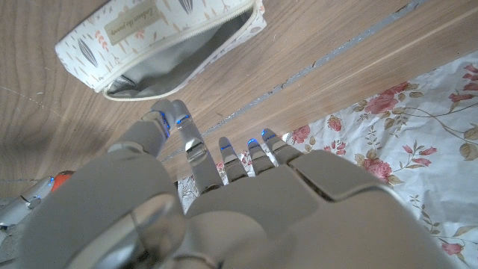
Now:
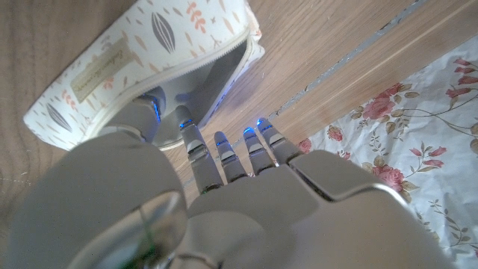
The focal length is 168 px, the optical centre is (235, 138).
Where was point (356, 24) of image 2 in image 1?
out of view
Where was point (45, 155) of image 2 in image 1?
[61, 77]
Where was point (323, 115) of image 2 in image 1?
[325, 101]
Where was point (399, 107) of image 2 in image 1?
[402, 105]
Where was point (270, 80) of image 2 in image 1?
[280, 45]
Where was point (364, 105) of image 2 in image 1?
[368, 100]
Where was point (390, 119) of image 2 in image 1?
[390, 115]
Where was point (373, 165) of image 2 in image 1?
[365, 157]
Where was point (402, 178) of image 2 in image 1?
[389, 172]
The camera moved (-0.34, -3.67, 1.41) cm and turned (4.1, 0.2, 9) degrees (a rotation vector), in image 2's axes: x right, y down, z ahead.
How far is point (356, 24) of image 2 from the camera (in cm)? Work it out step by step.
Match in image 1: out of view, so can't triangulate
Depth by eye ≈ 19.1 cm
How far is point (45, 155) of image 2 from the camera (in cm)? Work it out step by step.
Match in image 1: (61, 77)
Lens distortion: small, but non-square pixels can throw off triangulation
Depth by eye ≈ 18.7 cm
